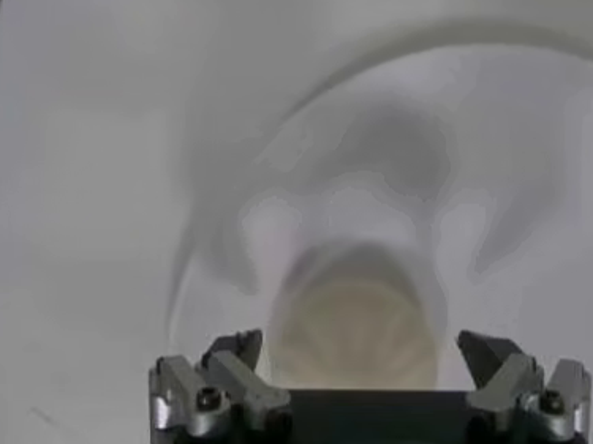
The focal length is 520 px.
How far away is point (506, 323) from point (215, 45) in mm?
205

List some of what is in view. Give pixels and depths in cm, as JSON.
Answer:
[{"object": "baozi", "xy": [351, 331], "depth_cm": 26.2}]

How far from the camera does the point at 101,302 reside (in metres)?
0.264

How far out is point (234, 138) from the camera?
26.3 centimetres

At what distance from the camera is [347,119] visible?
261mm

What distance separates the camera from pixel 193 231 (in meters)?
0.262

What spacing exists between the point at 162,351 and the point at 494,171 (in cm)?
19.1

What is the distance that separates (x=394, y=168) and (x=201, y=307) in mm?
119

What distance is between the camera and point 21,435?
264mm

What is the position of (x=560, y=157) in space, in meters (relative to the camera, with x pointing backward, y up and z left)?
(-0.262, 0.034, -0.138)

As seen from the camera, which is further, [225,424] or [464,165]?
[464,165]

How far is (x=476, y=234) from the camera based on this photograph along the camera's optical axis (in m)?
0.262

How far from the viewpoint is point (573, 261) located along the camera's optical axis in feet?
0.861

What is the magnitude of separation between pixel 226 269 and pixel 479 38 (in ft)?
0.574

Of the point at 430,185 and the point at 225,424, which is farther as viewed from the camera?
the point at 430,185

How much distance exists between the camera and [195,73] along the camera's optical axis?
0.865 ft

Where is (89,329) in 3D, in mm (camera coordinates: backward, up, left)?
(-264, -53, 101)
